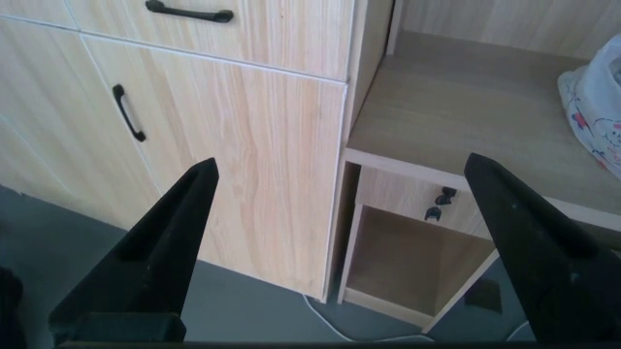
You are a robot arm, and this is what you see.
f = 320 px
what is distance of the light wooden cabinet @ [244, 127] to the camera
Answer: 53.8 centimeters
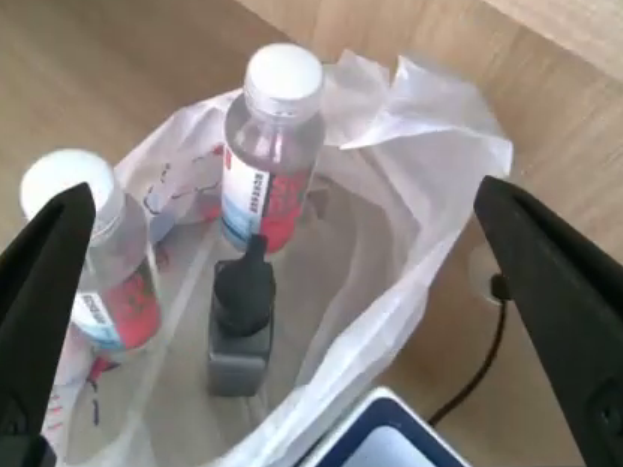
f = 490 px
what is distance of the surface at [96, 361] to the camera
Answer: 34.1 centimeters
